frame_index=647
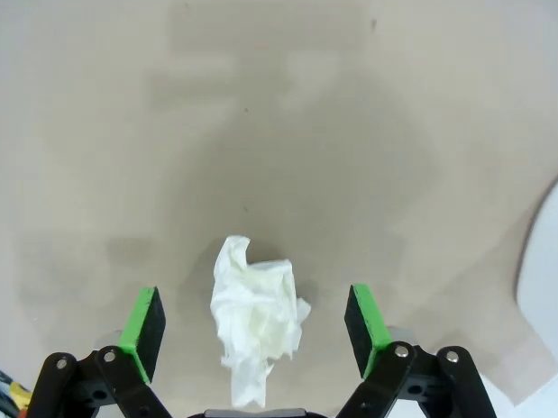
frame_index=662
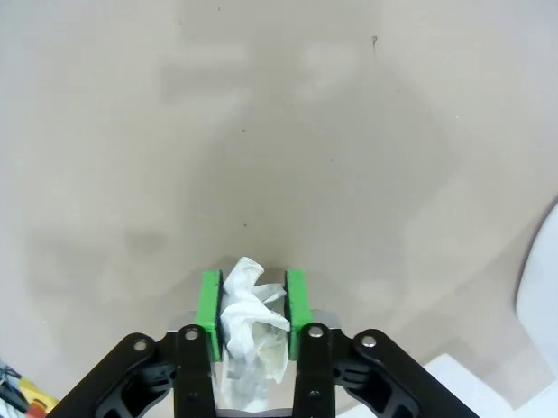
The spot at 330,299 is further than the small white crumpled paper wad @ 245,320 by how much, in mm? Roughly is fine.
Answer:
approx. 52 mm
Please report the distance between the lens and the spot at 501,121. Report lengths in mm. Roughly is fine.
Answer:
approx. 128 mm
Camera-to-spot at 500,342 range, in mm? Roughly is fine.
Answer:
approx. 206 mm
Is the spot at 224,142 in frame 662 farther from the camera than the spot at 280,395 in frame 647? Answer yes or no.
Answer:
no
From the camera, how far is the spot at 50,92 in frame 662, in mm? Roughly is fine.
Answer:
approx. 116 mm
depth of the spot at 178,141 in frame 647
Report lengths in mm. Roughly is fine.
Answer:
approx. 133 mm
